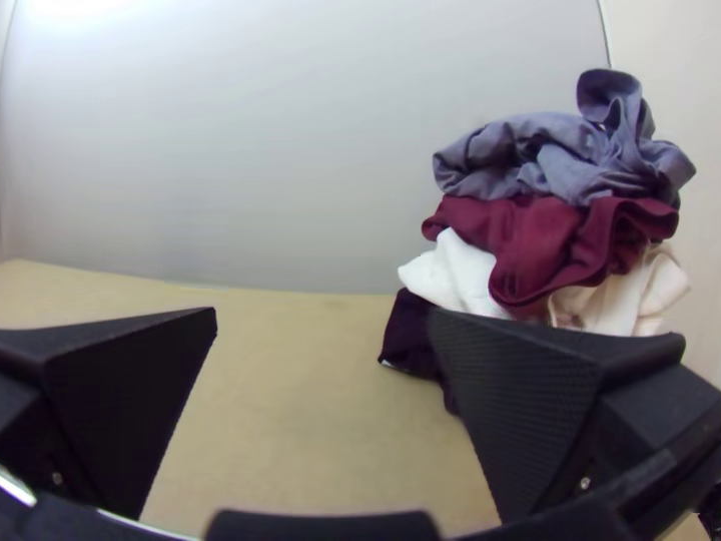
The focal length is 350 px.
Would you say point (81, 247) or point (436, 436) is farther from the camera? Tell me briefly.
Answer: Out of point (81, 247) and point (436, 436), the one further from the camera is point (81, 247).
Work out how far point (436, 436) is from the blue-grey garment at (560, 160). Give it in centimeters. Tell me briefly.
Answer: distance from point (436, 436) to the blue-grey garment at (560, 160) is roughly 24.0cm
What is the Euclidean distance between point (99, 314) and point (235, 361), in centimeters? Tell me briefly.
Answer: The distance from point (99, 314) to point (235, 361) is 26.8cm.
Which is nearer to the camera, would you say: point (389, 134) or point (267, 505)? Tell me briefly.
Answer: Point (389, 134) and point (267, 505) differ in depth, and the closer of them is point (267, 505).
